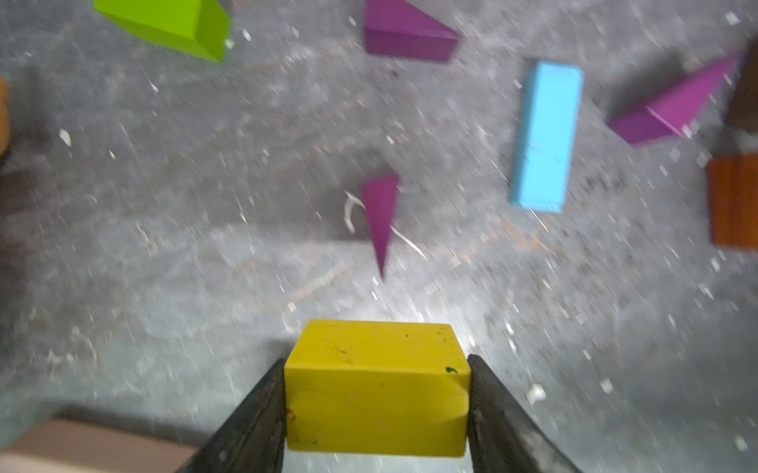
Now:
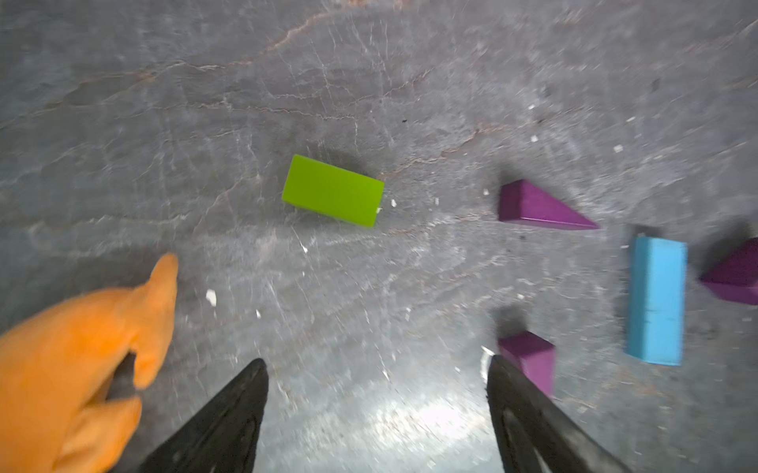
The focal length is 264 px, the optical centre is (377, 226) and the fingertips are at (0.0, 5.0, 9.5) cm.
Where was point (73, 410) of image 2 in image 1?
out of view
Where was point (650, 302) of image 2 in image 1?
[532, 137]
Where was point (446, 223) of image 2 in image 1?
[307, 59]
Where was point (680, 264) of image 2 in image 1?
[576, 95]
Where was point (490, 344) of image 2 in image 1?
[354, 190]
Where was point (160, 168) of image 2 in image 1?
out of view
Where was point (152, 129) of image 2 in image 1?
out of view
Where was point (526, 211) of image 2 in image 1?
[374, 21]
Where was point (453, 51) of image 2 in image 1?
out of view
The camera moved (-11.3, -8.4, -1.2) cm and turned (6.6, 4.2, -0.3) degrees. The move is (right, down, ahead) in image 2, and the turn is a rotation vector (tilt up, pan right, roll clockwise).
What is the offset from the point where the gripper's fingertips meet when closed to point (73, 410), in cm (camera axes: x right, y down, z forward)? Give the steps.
Match in image 1: out of view, so can't triangulate
Estimated depth ≈ 13.9 cm
Right of the camera ≈ -16.1 cm
Down from the camera ≈ 9.1 cm
Offset = (right, down, depth) - fingertips = (-16.1, 9.1, 13.9) - (0.0, 5.0, 9.5) = (-16.1, 4.1, 4.4) cm
If I closed now, would that point be between the fingertips? no
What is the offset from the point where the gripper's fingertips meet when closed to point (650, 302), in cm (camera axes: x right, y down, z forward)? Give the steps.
Match in image 1: (532, 137)
Lens distortion: small
Corrected for the turn = (532, 137) rotated by (-6.6, -4.2, 0.3) degrees = (503, 173)
Parallax in x = 503 - 650 = -147 px
Pixels from centre = 503 - 377 = 126 px
Depth = (focal length * move right - pixels from centre * move ahead) / parallax = (264 * (-11.3) - 126 * (-1.2)) / (-147) = (-2983.2 - (-151.2)) / (-147) = -2832 / (-147) = 19.3 cm
Right of the camera ≈ 20.0 cm
Down from the camera ≈ 5.2 cm
Offset = (right, down, depth) - fingertips = (20.0, 5.2, 19.3) - (0.0, 5.0, 9.5) = (20.0, 0.2, 9.8) cm
If I closed now, would that point be between the fingertips? no
